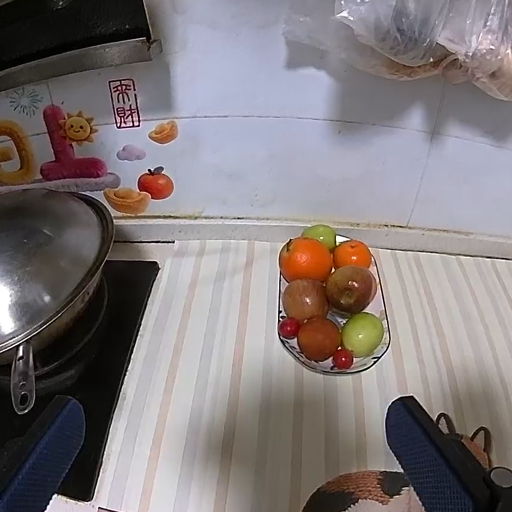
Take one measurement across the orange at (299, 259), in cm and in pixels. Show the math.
Real size ≈ 7.7 cm
Opposite edges: (278, 259), (331, 259)
Size in the image = 331 - 278 = 53 px
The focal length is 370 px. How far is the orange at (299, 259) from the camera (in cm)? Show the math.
Distance from the camera = focal length × real size / size in the image = 370 × 7.7 / 53 = 53.8 cm
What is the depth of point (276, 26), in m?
0.388
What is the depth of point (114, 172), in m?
0.582
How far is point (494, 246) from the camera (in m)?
0.596
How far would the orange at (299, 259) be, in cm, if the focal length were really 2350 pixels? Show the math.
Distance from the camera = focal length × real size / size in the image = 2350 × 7.7 / 53 = 341.4 cm
